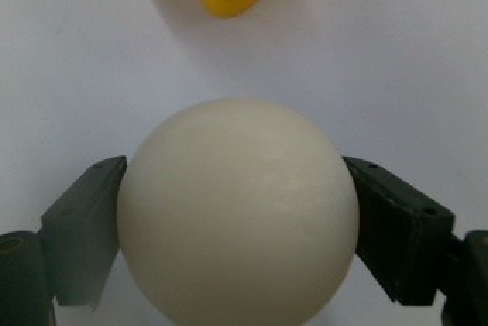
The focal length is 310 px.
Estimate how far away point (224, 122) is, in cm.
7.7
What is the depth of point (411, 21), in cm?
16.4
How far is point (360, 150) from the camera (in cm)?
15.7
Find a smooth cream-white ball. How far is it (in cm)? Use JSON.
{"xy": [237, 216], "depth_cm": 7.1}
